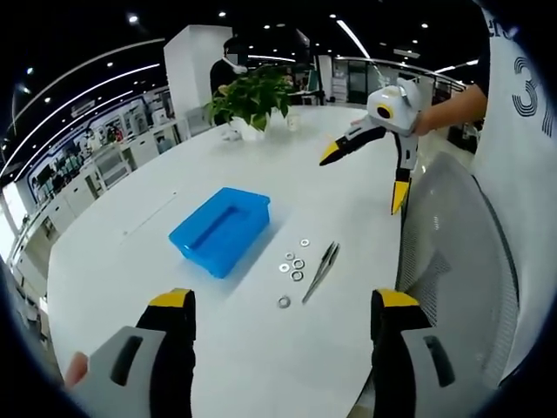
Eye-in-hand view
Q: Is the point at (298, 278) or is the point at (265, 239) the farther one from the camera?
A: The point at (265, 239) sits farther back.
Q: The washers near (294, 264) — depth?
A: It's 28.1 cm away.
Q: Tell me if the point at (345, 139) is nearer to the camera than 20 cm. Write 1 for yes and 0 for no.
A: 0
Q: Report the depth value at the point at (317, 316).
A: Roughly 20.9 cm.
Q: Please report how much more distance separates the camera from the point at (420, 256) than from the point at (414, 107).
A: My estimate is 7.1 cm.
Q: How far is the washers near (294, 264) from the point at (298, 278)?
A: Straight line: 2.8 cm.
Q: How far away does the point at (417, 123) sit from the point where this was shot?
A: 20.4 cm, roughly.
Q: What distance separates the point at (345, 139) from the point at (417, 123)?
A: It's about 13.3 cm.
